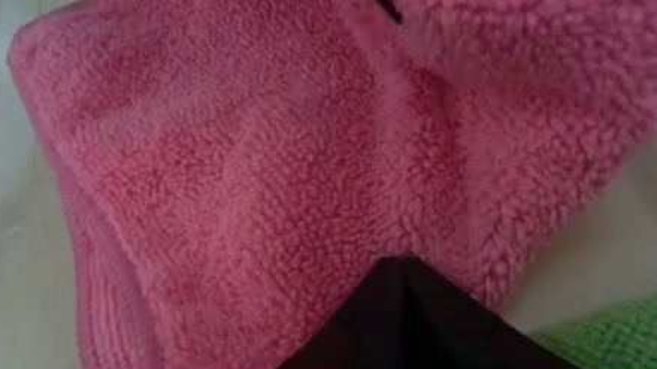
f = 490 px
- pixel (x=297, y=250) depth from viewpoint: 0.110 m.
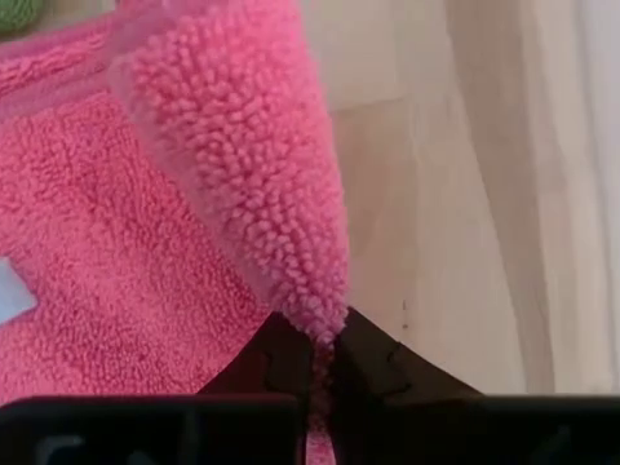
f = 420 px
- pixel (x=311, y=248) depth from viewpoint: 0.090 m.
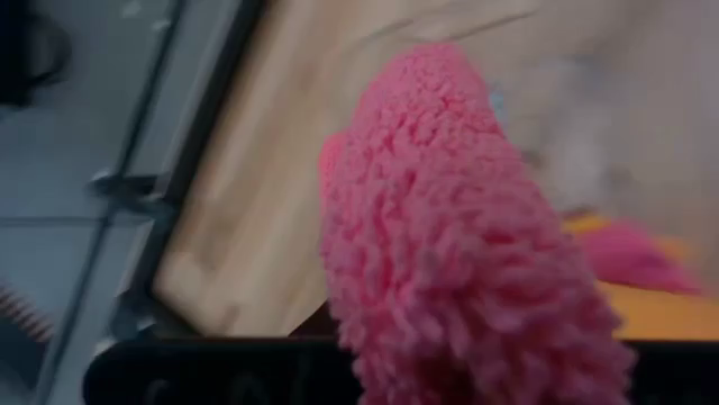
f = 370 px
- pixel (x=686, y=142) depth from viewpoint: 0.231 m.
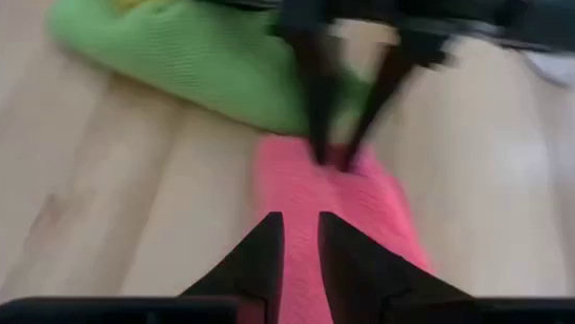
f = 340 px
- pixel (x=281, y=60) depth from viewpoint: 0.189 m.
